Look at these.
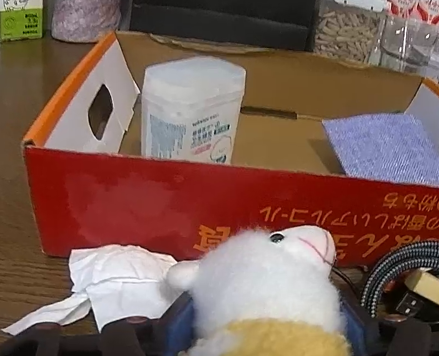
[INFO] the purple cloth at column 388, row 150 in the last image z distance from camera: 32 cm
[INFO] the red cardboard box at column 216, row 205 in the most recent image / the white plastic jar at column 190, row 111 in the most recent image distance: 7 cm
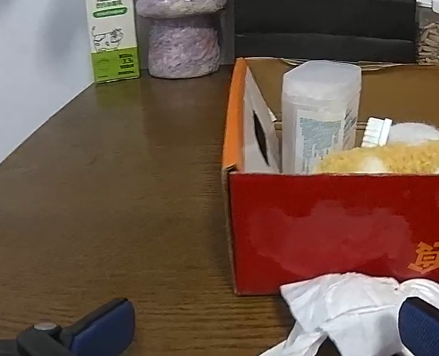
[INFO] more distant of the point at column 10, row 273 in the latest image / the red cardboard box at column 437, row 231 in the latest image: the point at column 10, row 273 in the latest image
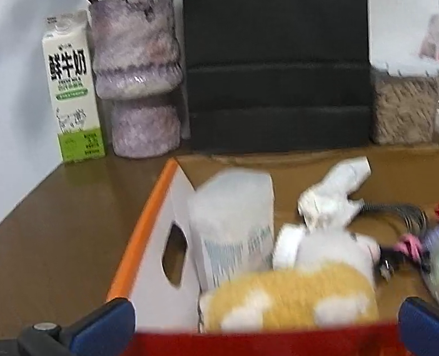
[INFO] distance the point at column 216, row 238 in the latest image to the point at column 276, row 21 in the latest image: 37 cm
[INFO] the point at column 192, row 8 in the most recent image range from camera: 53 cm
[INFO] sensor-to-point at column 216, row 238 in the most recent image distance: 27 cm
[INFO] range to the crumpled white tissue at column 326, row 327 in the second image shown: 15 cm
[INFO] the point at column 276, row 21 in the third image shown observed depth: 53 cm
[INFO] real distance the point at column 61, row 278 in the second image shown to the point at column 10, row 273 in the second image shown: 4 cm
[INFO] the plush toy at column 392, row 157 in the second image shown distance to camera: 21 cm
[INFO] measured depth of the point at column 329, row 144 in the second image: 25 cm
